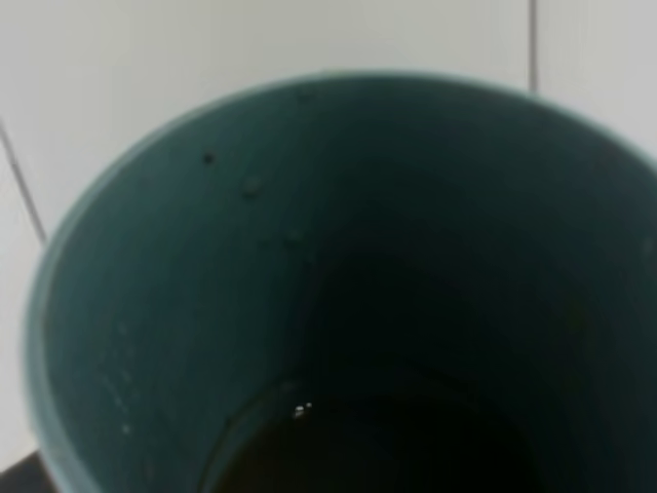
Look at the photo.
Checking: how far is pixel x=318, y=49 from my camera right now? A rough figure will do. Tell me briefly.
Close to 42 centimetres.

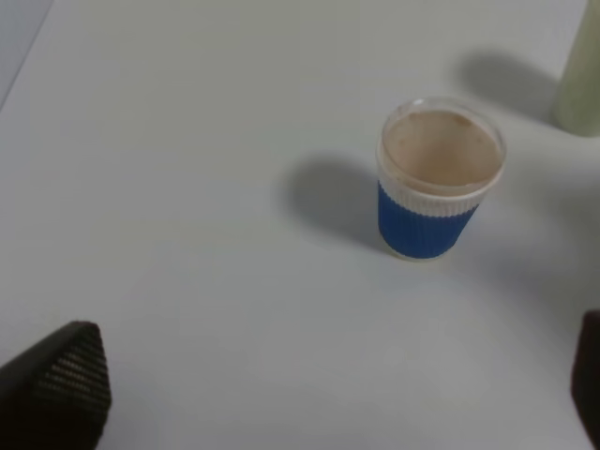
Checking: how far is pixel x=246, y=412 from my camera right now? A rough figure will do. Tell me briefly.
Close to 34 centimetres.

